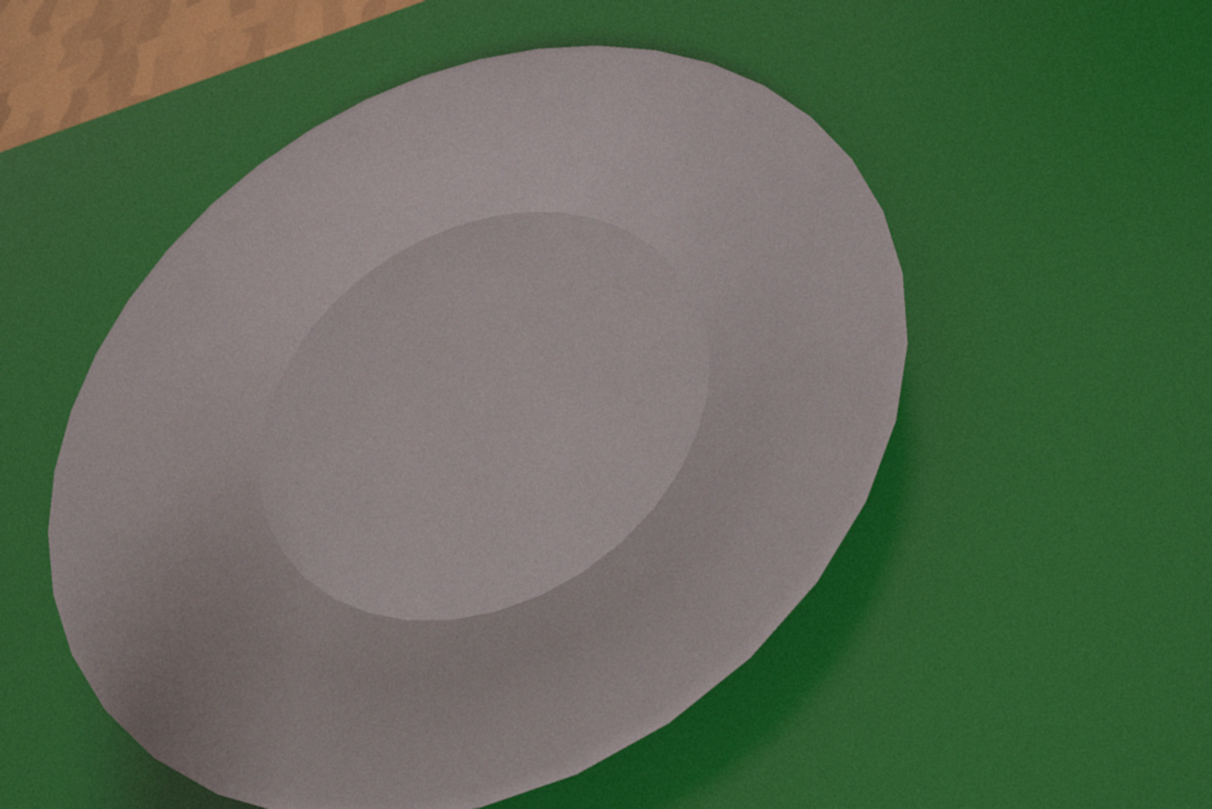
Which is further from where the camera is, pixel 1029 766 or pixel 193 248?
pixel 193 248

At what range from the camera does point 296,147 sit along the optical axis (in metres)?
0.29

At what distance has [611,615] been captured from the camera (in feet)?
0.66

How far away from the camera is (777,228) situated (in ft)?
0.78

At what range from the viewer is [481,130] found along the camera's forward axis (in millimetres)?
286

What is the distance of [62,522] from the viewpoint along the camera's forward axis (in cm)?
23.9

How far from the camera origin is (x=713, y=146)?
255 millimetres

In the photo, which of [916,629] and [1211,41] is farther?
[1211,41]

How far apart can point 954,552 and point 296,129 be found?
0.25m

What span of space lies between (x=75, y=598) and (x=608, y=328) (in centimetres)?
13.5

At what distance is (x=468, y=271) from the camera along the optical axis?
0.893 feet

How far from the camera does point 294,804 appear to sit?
184 millimetres

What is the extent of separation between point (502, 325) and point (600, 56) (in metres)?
0.08

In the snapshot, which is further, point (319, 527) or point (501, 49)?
point (501, 49)

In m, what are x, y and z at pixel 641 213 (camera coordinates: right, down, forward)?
(0.009, -0.049, 0.263)

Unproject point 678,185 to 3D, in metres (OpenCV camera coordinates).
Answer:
(0.018, -0.056, 0.259)

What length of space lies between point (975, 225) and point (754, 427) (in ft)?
0.25
